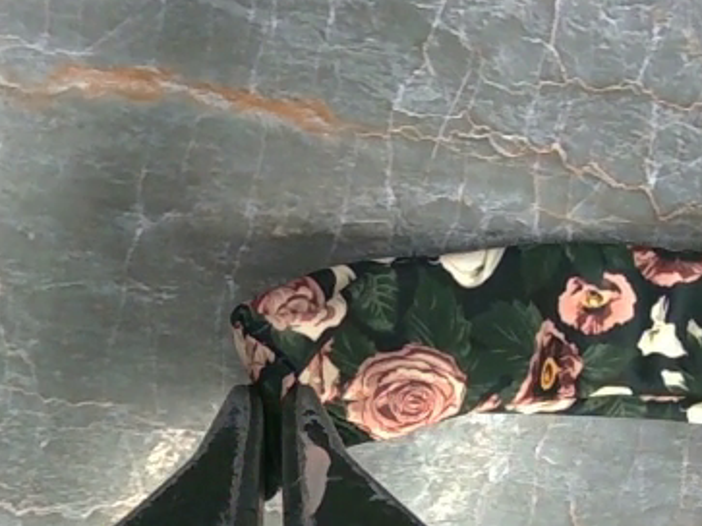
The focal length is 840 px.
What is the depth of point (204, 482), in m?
0.10
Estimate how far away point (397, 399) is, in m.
0.16
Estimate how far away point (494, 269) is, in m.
0.17
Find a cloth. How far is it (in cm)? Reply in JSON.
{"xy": [586, 329], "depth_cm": 17.8}
